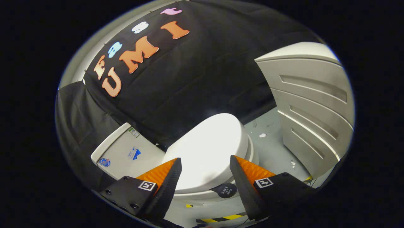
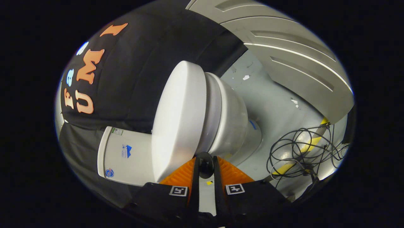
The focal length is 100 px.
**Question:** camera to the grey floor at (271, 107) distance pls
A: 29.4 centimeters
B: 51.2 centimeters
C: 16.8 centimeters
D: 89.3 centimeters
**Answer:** B

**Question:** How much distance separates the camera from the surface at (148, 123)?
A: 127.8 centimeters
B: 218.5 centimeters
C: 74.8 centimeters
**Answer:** A

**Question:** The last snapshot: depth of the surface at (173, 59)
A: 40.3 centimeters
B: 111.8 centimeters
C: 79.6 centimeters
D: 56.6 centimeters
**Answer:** C

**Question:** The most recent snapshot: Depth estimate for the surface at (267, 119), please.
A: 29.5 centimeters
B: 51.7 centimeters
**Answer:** B

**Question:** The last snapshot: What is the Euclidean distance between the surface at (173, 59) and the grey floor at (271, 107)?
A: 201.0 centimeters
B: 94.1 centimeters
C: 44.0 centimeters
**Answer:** B

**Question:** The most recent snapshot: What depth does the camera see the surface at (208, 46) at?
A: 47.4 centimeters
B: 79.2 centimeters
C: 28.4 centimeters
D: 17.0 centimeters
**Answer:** B

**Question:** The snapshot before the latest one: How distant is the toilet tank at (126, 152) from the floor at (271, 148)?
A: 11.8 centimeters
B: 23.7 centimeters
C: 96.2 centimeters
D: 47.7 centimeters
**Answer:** C

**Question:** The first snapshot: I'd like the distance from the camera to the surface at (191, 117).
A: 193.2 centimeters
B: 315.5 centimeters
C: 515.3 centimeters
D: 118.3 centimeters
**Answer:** D

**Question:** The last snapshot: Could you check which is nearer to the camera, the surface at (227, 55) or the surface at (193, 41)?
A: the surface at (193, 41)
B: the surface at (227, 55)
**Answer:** A

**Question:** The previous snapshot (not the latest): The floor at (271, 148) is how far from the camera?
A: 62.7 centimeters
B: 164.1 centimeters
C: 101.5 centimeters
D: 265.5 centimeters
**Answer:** A

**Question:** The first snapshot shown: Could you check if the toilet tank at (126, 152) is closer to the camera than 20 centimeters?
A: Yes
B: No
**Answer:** B

